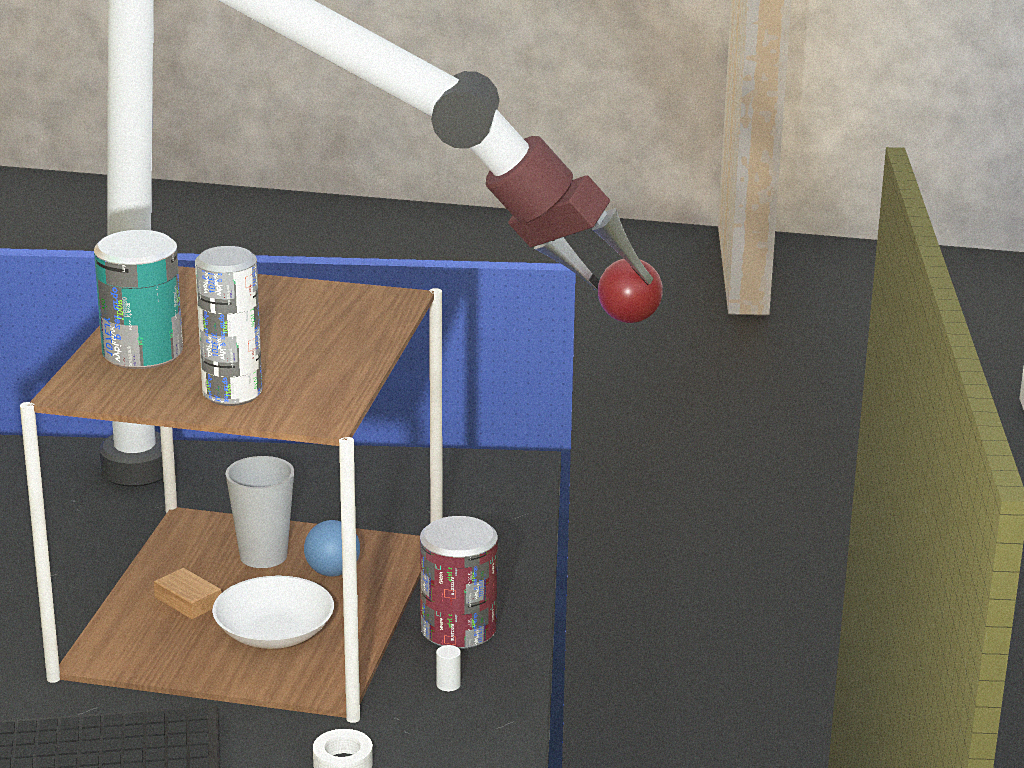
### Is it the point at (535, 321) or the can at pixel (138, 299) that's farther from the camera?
point at (535, 321)

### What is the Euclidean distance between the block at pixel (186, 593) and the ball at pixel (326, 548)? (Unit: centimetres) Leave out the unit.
14

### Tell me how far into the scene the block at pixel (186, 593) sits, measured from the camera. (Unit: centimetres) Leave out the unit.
214

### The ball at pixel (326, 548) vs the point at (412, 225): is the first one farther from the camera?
No.

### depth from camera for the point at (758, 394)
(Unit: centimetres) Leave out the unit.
410

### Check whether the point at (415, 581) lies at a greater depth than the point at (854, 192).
No.

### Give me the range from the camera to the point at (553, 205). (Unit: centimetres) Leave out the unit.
216

